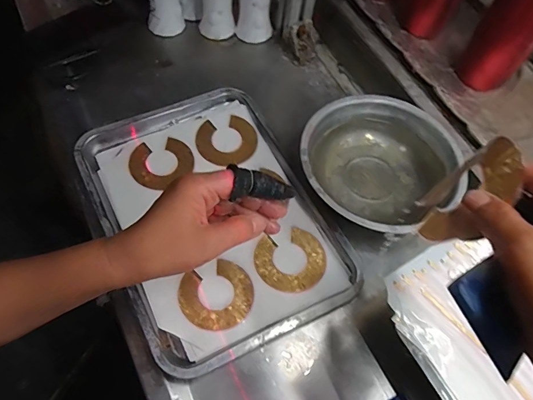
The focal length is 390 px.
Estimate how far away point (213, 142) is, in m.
0.470
